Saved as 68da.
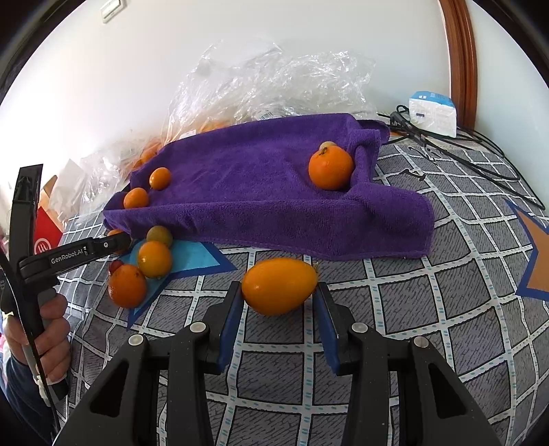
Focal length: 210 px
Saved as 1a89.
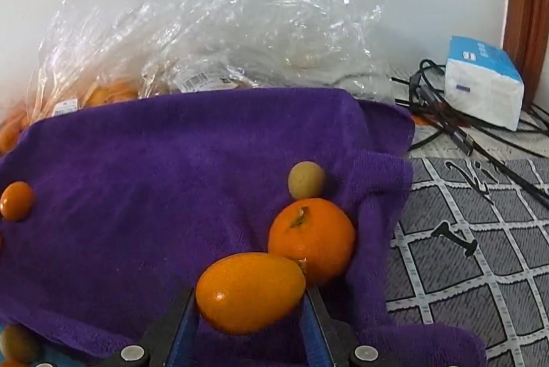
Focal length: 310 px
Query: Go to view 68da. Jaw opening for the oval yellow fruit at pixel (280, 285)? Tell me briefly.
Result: 4.1 cm or so.
